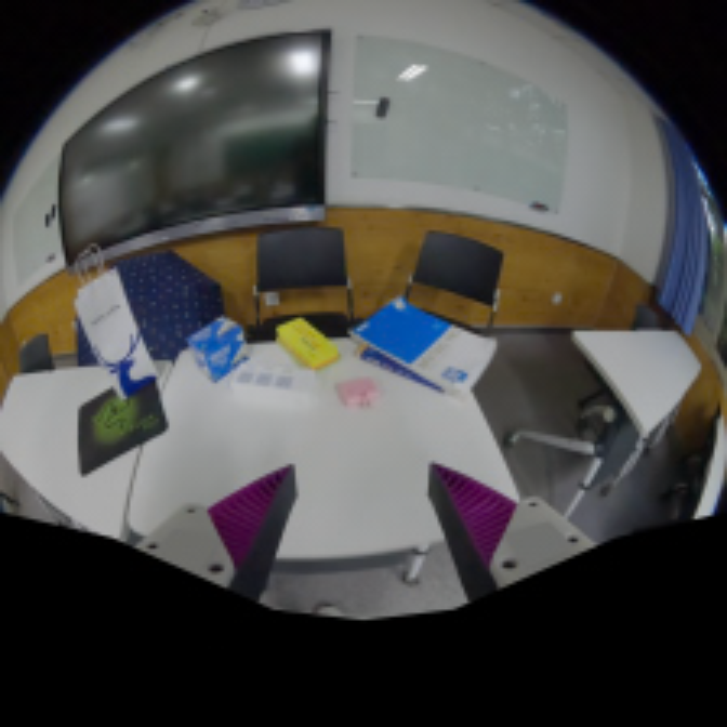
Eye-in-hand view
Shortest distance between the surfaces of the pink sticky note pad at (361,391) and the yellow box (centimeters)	7
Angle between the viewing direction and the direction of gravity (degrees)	48
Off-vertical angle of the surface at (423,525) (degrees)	90
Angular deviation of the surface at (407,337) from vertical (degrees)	86
